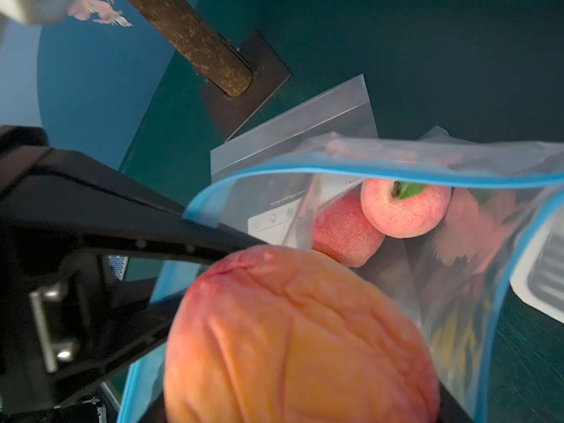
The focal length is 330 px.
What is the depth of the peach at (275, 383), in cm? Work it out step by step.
Real size ≈ 6.2 cm
Opposite edges: (164, 383), (438, 383)
Size in pixels = 438 - 164 = 274 px
Distance from the camera = focal length * real size / size in pixels = 330 * 6.2 / 274 = 7.5 cm
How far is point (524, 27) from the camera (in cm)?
35.0
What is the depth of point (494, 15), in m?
0.37
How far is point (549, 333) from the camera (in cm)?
27.3
